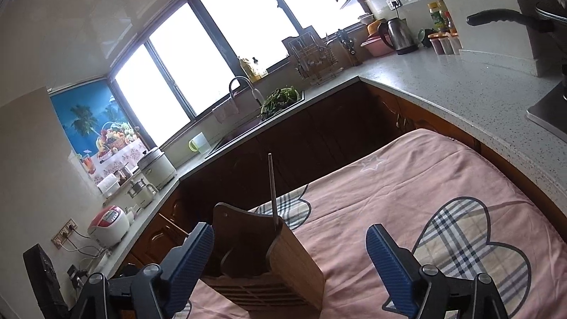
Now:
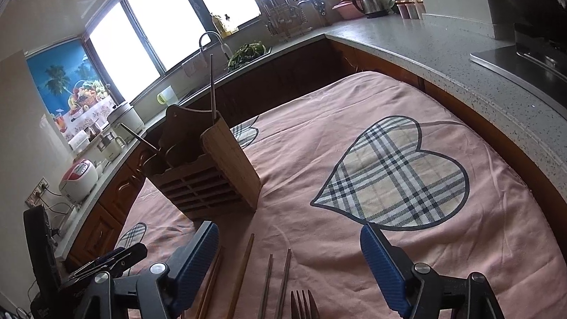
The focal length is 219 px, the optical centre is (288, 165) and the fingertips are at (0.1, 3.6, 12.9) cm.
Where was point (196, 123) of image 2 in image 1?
[253, 223]
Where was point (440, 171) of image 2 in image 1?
[508, 267]
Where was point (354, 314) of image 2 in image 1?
out of view
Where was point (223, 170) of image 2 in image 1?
[291, 285]
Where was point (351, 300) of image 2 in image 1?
out of view
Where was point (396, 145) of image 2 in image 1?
[467, 238]
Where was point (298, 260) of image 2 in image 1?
out of view
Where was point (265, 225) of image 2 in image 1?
out of view
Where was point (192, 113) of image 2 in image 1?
[247, 216]
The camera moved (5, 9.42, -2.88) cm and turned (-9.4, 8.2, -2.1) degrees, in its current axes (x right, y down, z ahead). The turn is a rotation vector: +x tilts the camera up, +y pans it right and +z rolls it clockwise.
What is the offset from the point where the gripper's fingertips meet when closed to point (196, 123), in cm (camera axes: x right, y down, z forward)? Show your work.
Same point in image 1: (253, 223)
Lens distortion: too large to triangulate
Estimated depth ~ 30.1 cm
Right of the camera ~ -13.6 cm
Down from the camera ~ -6.3 cm
From the fingertips = (right, down, depth) - fingertips = (-13.6, -6.3, 30.1) - (0.1, 3.6, 12.9) = (-13.7, -9.9, 17.2) cm
Between the fingers? no
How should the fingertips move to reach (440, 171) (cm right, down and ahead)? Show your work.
Same point in image 1: (508, 267)
Lens distortion: too large to triangulate
Estimated depth ~ 21.4 cm
Right of the camera ~ 18.1 cm
Down from the camera ~ 0.8 cm
From the fingertips = (right, down, depth) - fingertips = (18.1, 0.8, 21.4) - (0.1, 3.6, 12.9) = (18.0, -2.8, 8.5) cm
Between the fingers? no
